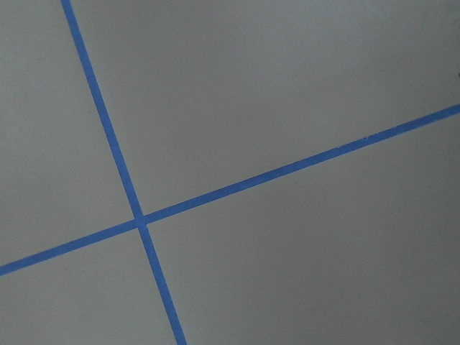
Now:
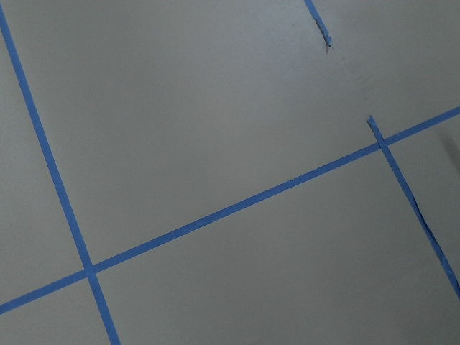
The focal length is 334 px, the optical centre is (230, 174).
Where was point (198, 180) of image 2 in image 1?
[261, 131]
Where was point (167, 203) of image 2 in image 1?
[225, 155]
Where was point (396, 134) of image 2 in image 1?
out of view
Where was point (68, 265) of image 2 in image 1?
[118, 214]
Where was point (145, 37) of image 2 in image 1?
out of view
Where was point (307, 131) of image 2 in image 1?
[388, 82]
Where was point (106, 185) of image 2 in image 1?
[159, 130]
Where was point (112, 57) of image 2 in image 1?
out of view
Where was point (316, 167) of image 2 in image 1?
[395, 125]
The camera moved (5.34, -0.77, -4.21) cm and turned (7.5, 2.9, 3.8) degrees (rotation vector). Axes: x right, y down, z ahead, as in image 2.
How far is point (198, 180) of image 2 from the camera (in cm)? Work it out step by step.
Same point in image 1: (261, 131)
Lens distortion: small
Without the rotation = (261, 131) rotated by (-7.5, -2.9, -3.8) degrees = (242, 174)
Disparity in x = 242 - 198 = 44 px
Pixels from centre = 242 - 230 = 12 px
Depth = (focal length * move right - pixels from centre * move ahead) / disparity = (334 * 5.34 - 12 * (-4.21)) / 44 = (1783.56 - (-50.52)) / 44 = 1834.08 / 44 = 41.7 cm
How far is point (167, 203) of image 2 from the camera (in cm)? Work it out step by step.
Same point in image 1: (225, 155)
Lens distortion: small
Without the rotation = (225, 155) rotated by (-7.5, -2.9, -3.8) degrees = (208, 200)
Disparity in x = 208 - 167 = 41 px
Pixels from centre = 208 - 230 = -22 px
Depth = (focal length * move right - pixels from centre * move ahead) / disparity = (334 * 5.34 - (-22) * (-4.21)) / 41 = (1783.56 - 92.62) / 41 = 1690.94 / 41 = 41.2 cm
